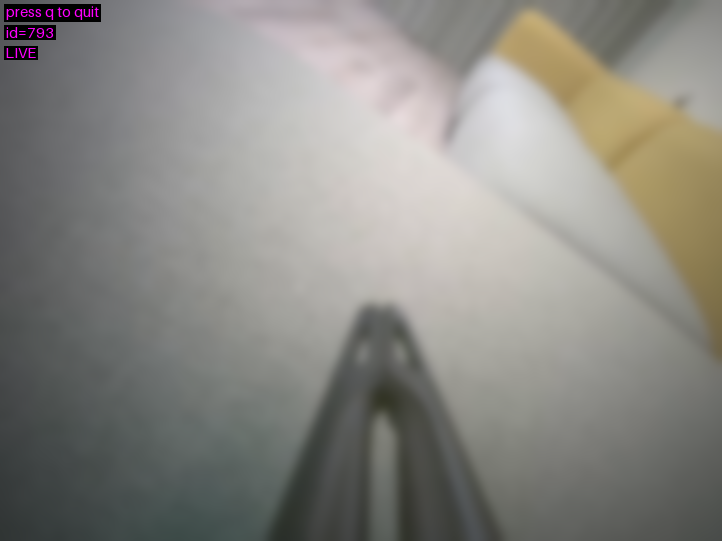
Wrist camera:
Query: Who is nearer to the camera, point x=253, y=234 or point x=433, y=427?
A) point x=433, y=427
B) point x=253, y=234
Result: A
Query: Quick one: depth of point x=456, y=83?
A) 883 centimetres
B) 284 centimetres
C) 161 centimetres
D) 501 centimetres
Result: B
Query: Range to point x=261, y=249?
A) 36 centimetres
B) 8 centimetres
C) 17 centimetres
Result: C
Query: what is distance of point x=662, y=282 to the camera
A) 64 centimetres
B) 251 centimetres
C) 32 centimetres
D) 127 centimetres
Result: A
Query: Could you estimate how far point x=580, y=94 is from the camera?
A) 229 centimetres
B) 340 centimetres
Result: A
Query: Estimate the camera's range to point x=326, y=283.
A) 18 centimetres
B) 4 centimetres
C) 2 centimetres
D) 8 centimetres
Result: A
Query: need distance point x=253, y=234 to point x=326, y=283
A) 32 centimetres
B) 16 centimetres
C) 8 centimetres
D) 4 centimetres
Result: D
